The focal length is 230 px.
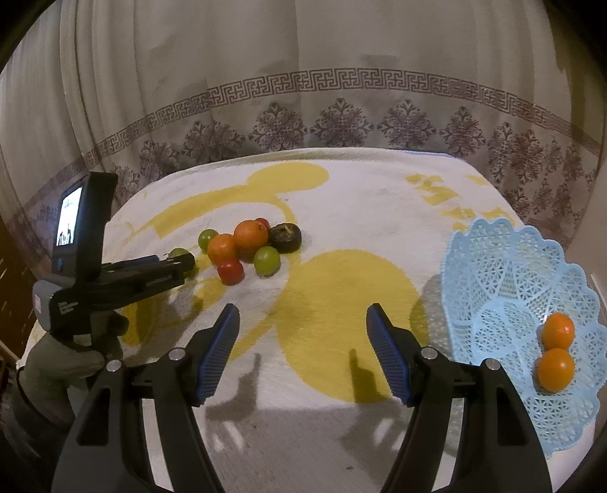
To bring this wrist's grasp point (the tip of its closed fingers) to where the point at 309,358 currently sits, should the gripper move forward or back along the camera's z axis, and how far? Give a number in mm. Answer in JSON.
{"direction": "forward", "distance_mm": 43}

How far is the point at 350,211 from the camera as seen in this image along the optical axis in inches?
11.85

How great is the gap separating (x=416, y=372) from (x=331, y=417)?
0.103m

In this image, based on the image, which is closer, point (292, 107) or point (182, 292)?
point (182, 292)

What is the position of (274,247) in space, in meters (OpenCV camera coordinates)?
(-0.030, -0.001, 0.264)

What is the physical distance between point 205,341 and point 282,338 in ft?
0.374

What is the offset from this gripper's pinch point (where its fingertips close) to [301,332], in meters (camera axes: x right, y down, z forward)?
(-0.001, 0.035, 0.061)

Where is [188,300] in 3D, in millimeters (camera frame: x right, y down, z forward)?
(-123, 56, 231)

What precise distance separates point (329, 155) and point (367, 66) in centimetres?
23.1

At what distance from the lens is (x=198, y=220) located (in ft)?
1.095

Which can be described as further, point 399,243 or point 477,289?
point 399,243

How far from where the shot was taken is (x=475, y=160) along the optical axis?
44.6 centimetres

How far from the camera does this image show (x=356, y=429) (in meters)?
0.123

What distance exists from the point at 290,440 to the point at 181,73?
67.5 centimetres

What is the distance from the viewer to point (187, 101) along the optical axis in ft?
1.476

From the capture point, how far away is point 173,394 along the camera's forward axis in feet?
0.176

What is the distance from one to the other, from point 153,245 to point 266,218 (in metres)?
0.181

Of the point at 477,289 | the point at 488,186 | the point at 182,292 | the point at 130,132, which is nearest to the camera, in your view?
the point at 477,289

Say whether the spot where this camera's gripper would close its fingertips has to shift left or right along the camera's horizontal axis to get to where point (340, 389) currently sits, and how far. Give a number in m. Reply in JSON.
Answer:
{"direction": "right", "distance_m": 0.029}

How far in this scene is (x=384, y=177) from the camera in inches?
13.73

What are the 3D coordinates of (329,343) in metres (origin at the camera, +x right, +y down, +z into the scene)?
(0.023, 0.078, 0.179)

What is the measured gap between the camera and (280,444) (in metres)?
0.122

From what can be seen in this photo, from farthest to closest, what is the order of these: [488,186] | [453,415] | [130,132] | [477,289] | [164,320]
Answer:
[130,132] > [488,186] > [164,320] > [477,289] > [453,415]

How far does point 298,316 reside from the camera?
0.203 metres

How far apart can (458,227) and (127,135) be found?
0.732 m

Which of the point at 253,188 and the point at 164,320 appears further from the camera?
the point at 253,188

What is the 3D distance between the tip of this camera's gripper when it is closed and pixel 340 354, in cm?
6.9
